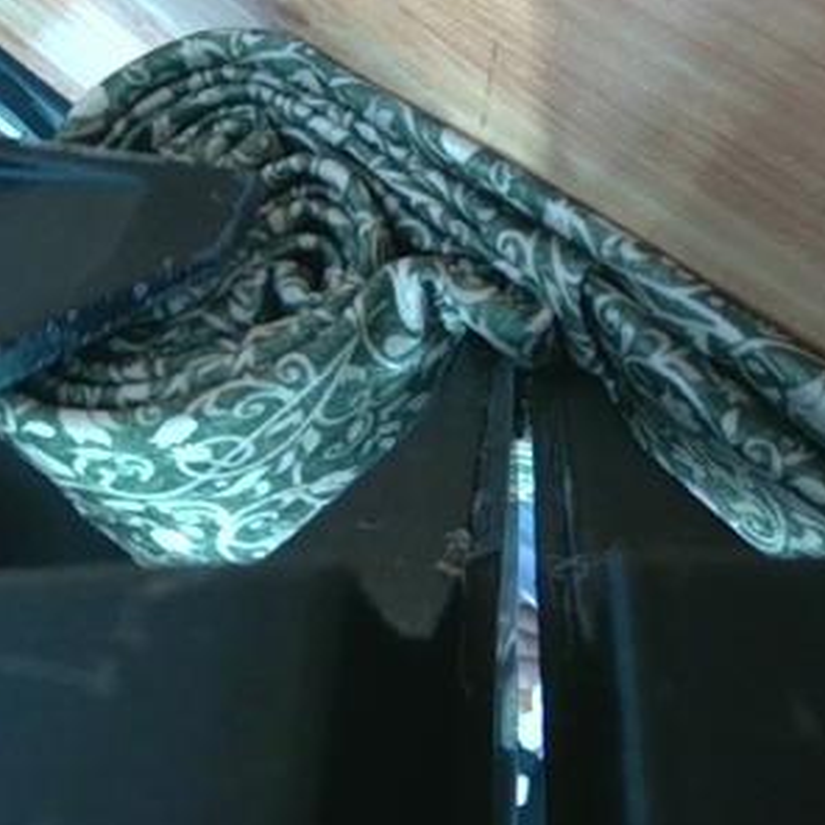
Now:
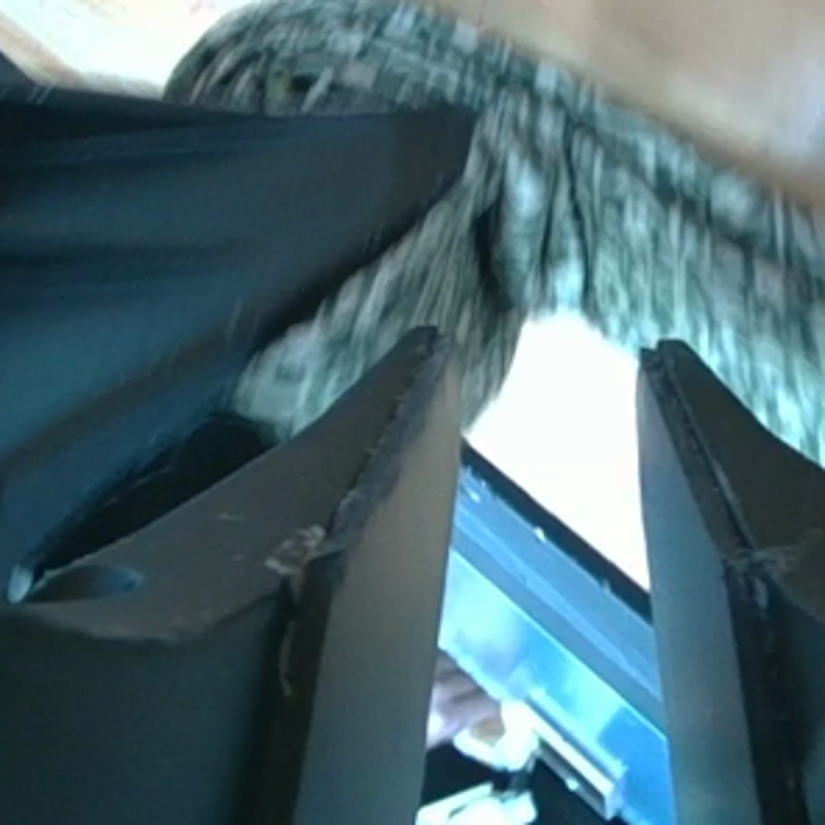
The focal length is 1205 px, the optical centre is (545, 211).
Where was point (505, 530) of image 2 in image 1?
hidden
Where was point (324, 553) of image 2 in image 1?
on the gripper
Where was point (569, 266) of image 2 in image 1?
moved
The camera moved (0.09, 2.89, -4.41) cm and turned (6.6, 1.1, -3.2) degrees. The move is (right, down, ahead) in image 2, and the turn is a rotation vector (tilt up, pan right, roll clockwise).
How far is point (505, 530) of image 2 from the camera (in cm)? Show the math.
Match in image 1: hidden, so can't triangulate
Depth ≈ 40.4 cm
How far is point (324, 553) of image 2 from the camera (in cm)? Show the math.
Match in image 1: it moves with the camera, so can't triangulate
Depth ≈ 7.8 cm
